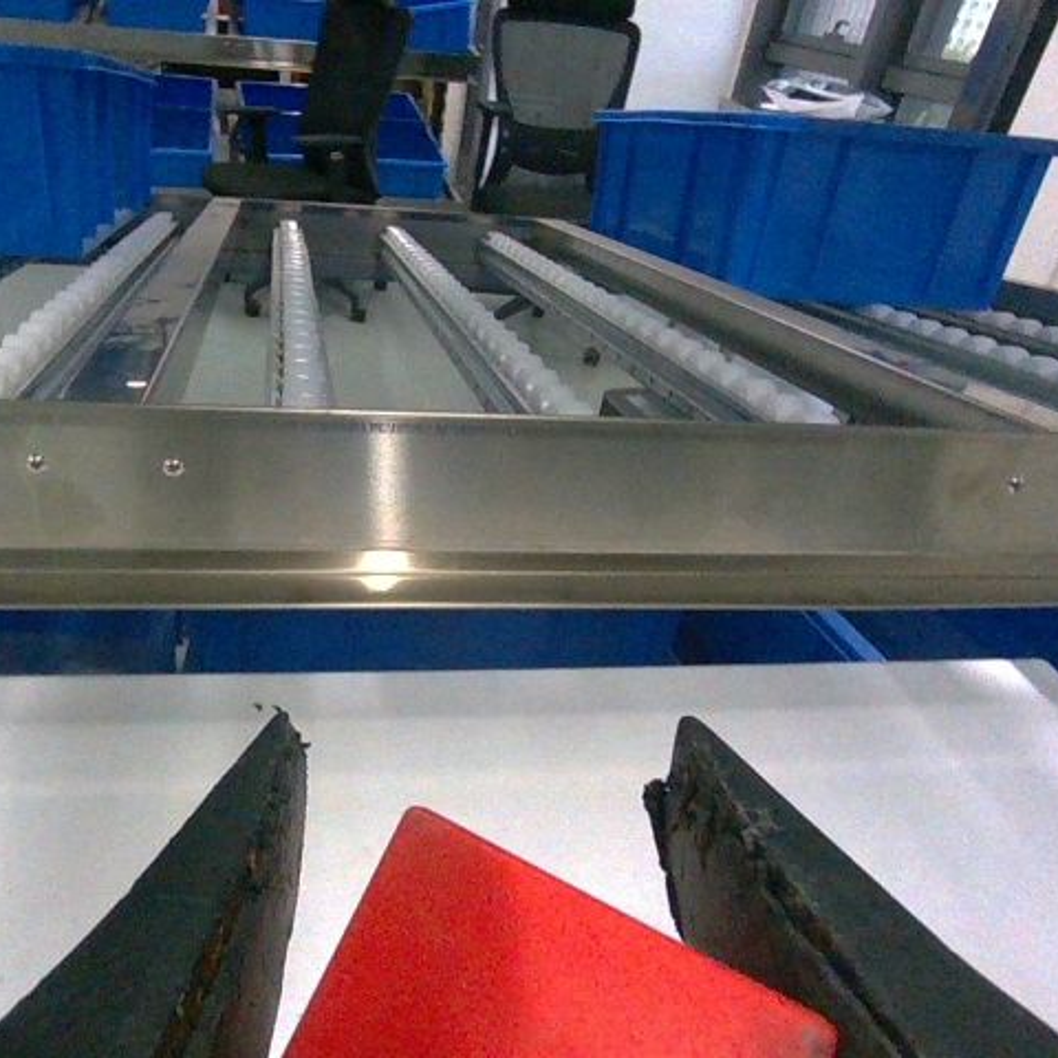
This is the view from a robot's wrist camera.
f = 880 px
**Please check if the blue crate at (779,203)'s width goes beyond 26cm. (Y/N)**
N.

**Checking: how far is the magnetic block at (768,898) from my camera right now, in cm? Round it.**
The depth is 7cm.

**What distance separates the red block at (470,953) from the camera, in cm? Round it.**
About 7cm from the camera.

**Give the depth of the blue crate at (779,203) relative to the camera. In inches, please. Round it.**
Somewhere near 35in.

